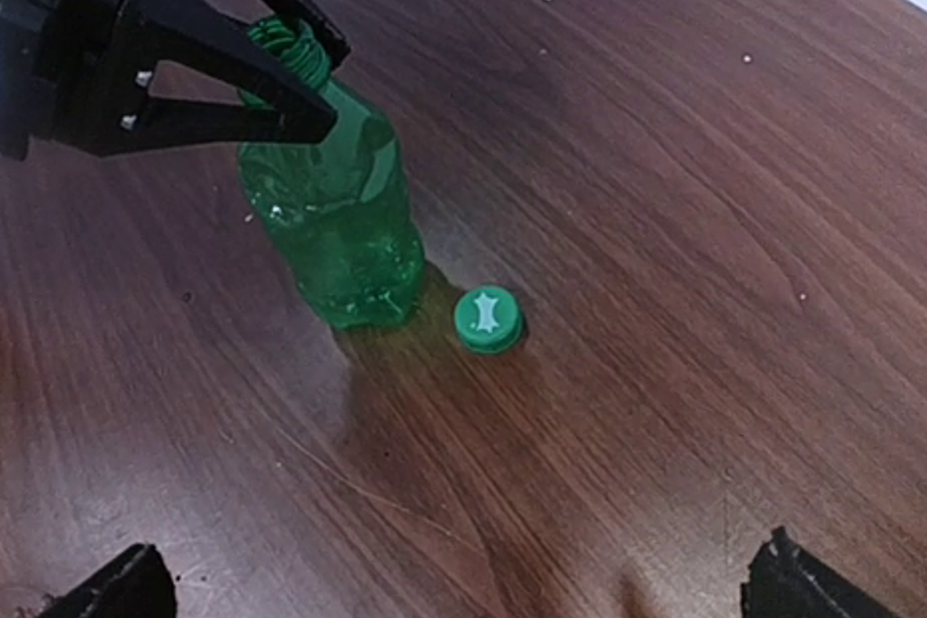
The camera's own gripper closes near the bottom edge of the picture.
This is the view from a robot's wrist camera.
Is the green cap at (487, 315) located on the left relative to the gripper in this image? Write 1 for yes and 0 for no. 0
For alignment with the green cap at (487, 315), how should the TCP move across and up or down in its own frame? 14 millimeters to the right; 67 millimeters down
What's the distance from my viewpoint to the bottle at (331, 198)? 241 millimeters
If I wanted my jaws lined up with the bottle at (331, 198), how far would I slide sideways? 45 millimeters to the left
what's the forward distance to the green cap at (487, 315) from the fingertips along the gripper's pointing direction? 197 millimeters
